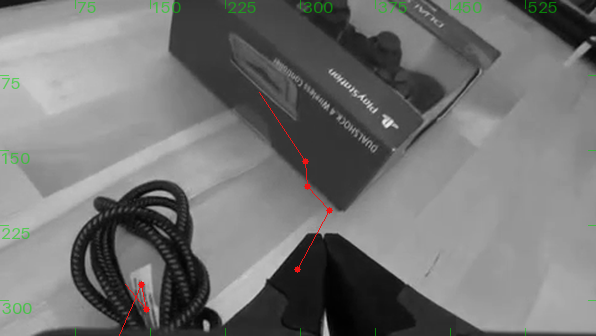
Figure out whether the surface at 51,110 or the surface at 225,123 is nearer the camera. The surface at 51,110
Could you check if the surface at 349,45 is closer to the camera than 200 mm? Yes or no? No
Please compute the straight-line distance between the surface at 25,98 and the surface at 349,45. 207 mm
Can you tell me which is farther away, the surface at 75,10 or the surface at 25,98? The surface at 75,10
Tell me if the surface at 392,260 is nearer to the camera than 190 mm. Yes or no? No
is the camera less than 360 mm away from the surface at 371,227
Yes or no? Yes
